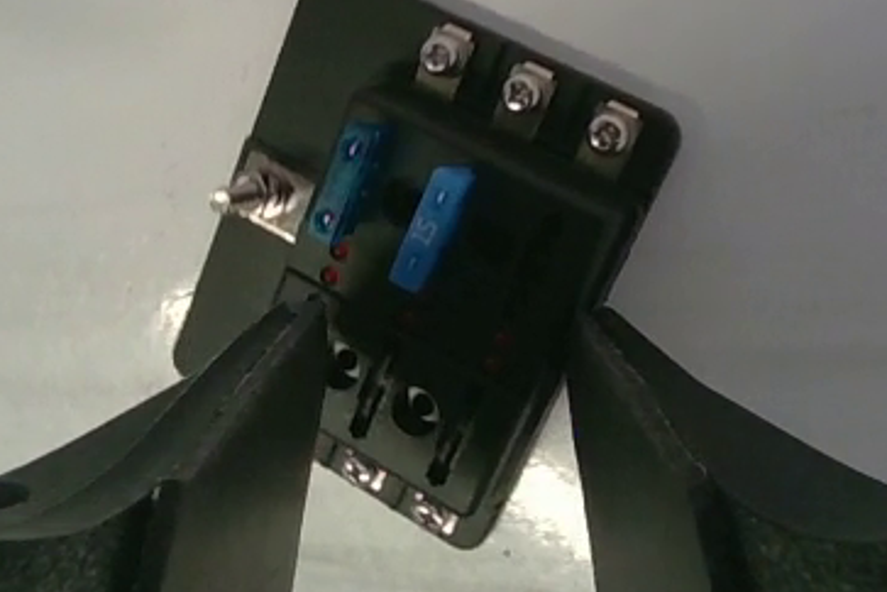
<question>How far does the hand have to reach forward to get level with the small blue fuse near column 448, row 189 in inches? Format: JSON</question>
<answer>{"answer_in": 0.7}</answer>
